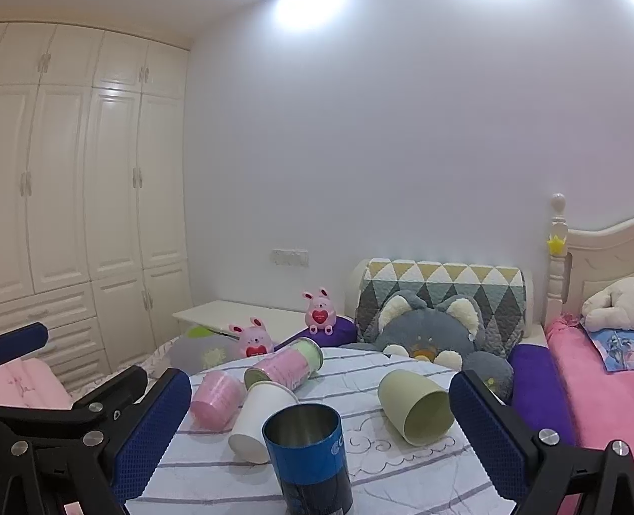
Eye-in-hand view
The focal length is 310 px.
If I'm looking through this camera, how far away is the spot at (571,364) (feet)? Just the number. -> 2.2
Depth difference? the spot at (212,174) vs. the spot at (266,324). (Unit: feet) Just the number. -> 1.4
How far away does the spot at (548,214) sit from the point where this was shot (feet)? Just the number. -> 3.2
Say the depth of the spot at (265,142). (Unit: feet) Just the number. -> 5.5
